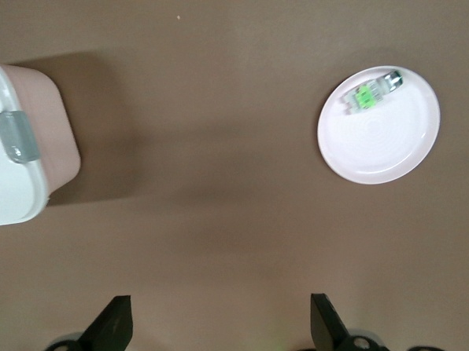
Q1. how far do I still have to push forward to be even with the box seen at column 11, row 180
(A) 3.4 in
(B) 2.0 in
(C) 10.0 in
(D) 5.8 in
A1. C

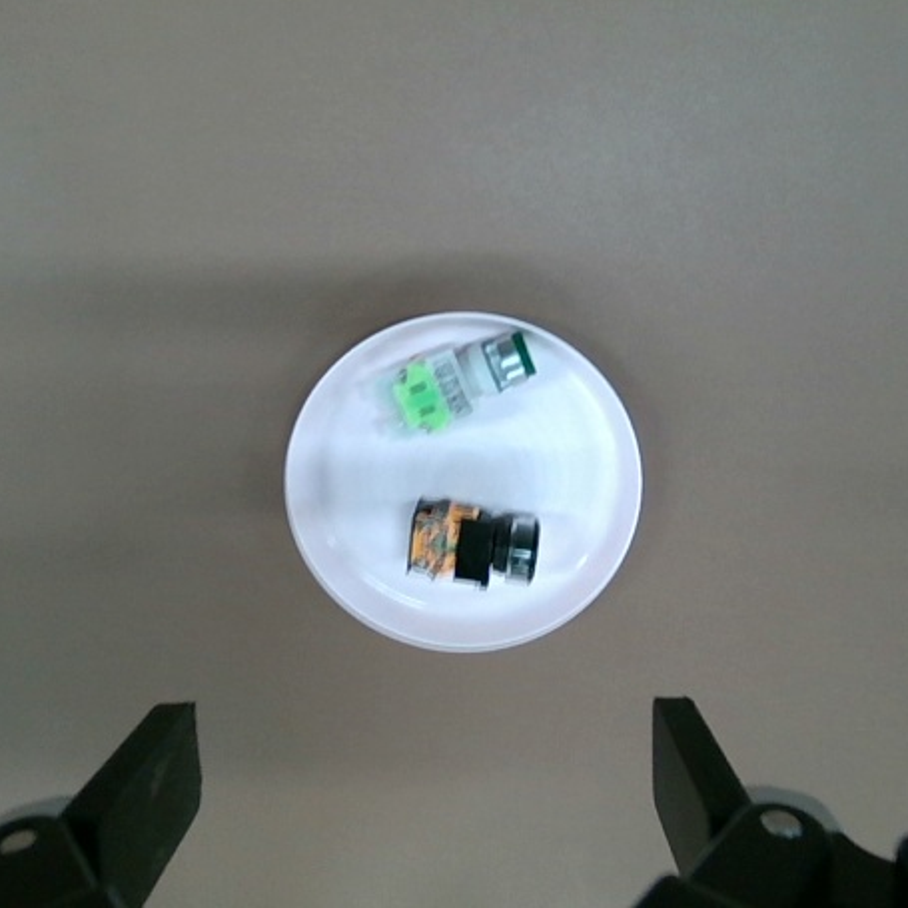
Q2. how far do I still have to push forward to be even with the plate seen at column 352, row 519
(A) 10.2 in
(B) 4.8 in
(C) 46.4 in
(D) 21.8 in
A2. A

